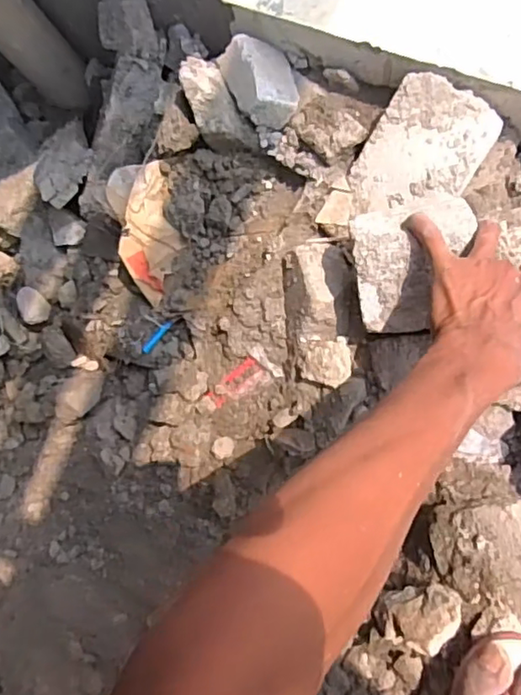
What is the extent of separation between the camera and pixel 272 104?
0.574 metres

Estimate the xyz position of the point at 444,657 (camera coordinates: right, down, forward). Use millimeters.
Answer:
(154, 258, 498)

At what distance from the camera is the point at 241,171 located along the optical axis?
0.627 m

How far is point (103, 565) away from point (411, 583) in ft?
1.100

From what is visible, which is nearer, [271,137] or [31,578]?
[271,137]

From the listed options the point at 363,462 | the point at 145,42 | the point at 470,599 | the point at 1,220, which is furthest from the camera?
the point at 1,220

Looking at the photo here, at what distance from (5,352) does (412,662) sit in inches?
21.88

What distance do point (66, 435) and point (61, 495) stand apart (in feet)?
0.234

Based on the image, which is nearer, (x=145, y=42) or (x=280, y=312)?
(x=280, y=312)

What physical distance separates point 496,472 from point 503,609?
112 millimetres

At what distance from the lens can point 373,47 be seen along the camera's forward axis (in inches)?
21.57

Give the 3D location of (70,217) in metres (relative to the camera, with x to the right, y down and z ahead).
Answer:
(-0.233, -0.159, 0.733)

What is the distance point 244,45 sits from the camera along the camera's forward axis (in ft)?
1.906

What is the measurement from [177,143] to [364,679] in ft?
1.725

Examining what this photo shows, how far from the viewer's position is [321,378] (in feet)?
1.788

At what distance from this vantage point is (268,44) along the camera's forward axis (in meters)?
0.602

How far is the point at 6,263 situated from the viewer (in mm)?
817

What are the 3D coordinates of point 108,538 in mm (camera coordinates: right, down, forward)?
(-167, 211, 668)

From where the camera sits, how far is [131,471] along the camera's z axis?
2.181 feet

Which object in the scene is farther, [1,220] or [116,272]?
[1,220]

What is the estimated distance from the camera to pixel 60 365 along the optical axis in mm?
716

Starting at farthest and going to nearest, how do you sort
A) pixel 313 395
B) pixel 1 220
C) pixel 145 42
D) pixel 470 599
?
pixel 1 220 → pixel 145 42 → pixel 313 395 → pixel 470 599

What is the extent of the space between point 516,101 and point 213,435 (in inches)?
16.97
